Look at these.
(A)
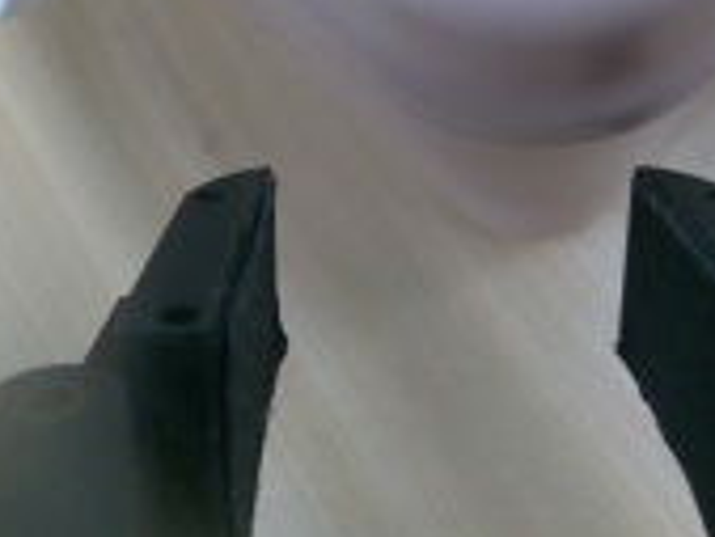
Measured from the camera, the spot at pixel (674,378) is 9.4 cm away.
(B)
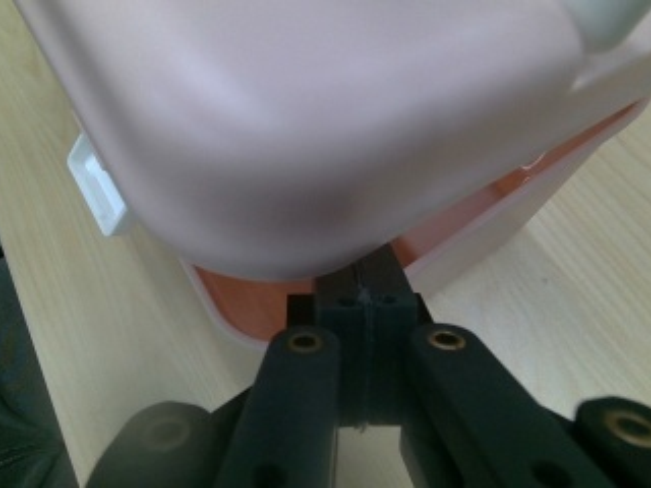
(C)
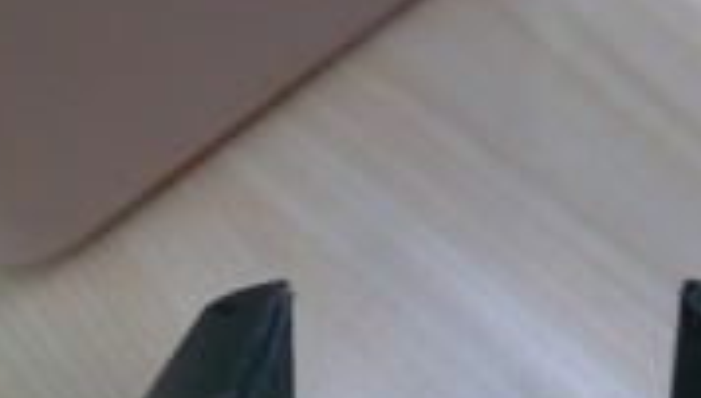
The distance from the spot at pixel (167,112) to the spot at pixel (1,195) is 2.9 cm.
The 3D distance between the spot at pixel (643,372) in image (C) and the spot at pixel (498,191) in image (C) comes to 4.2 cm.
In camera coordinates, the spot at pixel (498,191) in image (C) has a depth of 15.8 cm.
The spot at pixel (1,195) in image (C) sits 13.4 cm from the camera.
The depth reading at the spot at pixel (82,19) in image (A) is 24.6 cm.
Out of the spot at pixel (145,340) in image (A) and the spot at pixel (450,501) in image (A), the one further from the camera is the spot at pixel (450,501) in image (A).
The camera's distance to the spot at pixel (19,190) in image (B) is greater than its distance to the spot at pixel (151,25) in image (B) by 24.5 cm.
